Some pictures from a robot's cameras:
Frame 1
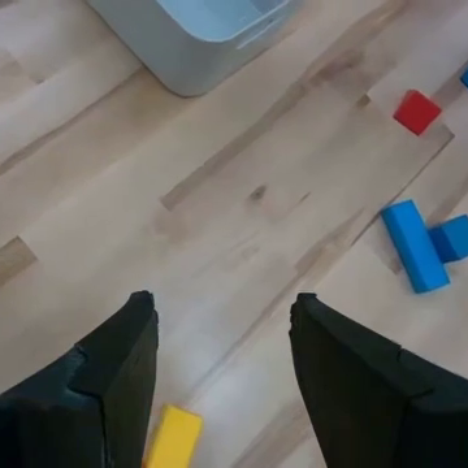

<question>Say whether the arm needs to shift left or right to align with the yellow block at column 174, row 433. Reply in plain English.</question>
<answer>Left, I think.</answer>
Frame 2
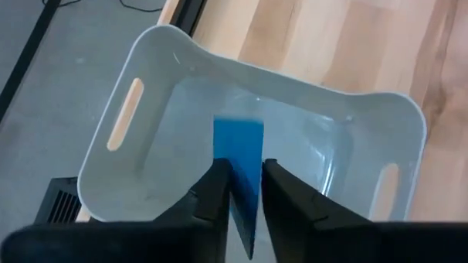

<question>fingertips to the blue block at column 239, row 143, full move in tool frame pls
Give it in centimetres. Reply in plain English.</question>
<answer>It needs 0.4 centimeters left, 1.5 centimeters up and 0.6 centimeters back.</answer>
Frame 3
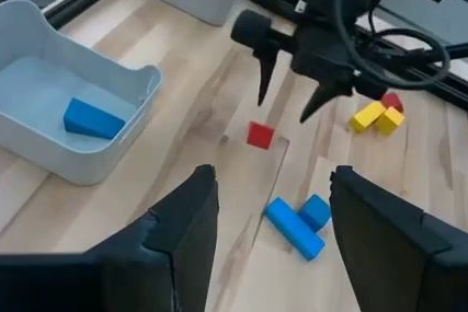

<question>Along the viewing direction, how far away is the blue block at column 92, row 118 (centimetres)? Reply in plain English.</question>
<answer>39.9 centimeters.</answer>
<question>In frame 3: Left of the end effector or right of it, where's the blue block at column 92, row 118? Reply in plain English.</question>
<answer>Left for the blue block at column 92, row 118.</answer>
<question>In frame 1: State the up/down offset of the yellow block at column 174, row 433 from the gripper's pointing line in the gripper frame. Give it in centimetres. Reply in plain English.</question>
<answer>A correction of 15.7 centimeters down.</answer>
